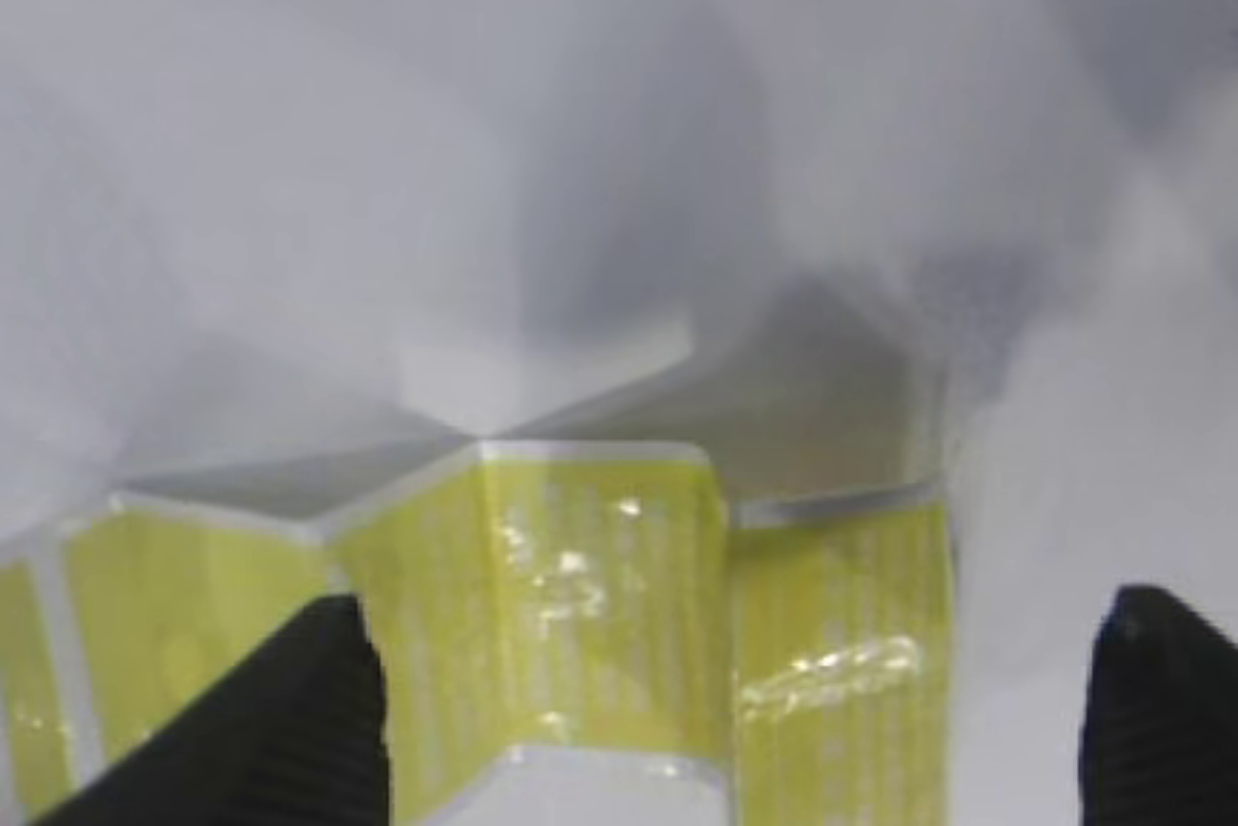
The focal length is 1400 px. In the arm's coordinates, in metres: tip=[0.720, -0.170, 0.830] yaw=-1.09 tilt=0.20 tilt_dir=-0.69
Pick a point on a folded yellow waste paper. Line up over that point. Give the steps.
Folded yellow waste paper: pixel (598, 595)
Where the gripper would land: (705, 568)
Error right in the image ≈ -0.009 m
Error up in the image ≈ -0.012 m
Image right, in the arm's axes = (cos(yaw), sin(yaw)) = (cos(-1.09), sin(-1.09)) = (0.462, -0.887)
Image up, in the arm's axes = (-sin(yaw), cos(yaw)) = (0.887, 0.462)
Move = error right * image right + error up * image up = -0.009 * (0.462, -0.887) + (-0.012) * (0.887, 0.462) = (-0.015, 0.002) m
Goal = tip + move = (0.720, -0.170) + (-0.015, 0.002) = (0.705, -0.168) m
Length of the move = sqrt((-0.015)^2 + 0.002^2) = 0.015 m
Lined up already (within 0.02 m)? 0.015 < 0.02, so yes
